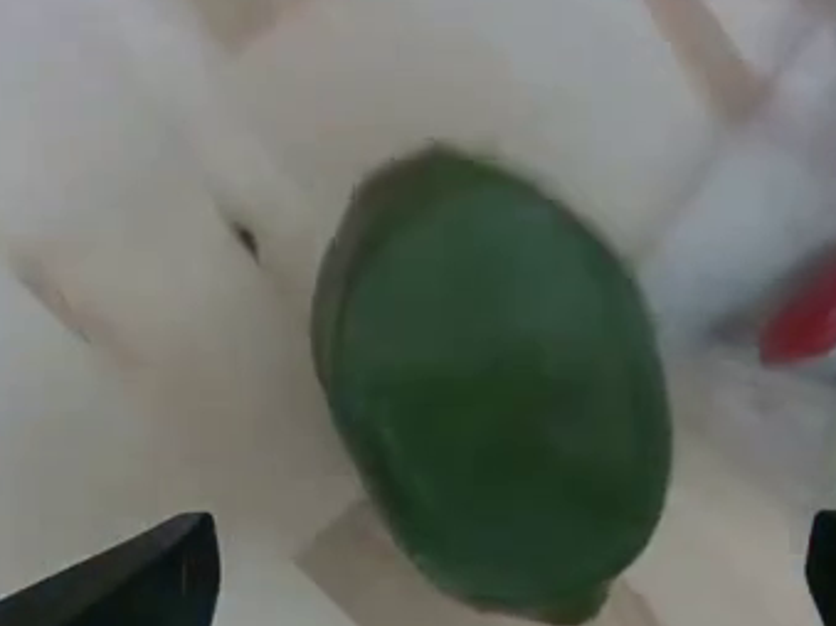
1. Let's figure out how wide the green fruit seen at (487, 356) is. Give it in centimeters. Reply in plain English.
The green fruit seen at (487, 356) has a width of 4.8 cm.
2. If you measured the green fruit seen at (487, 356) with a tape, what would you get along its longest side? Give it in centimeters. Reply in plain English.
In the real world, the longest dimension of the green fruit seen at (487, 356) is about 7.3 cm.
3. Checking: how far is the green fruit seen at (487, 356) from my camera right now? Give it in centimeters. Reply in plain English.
The z-distance from the camera to the green fruit seen at (487, 356) is 11.3 cm.
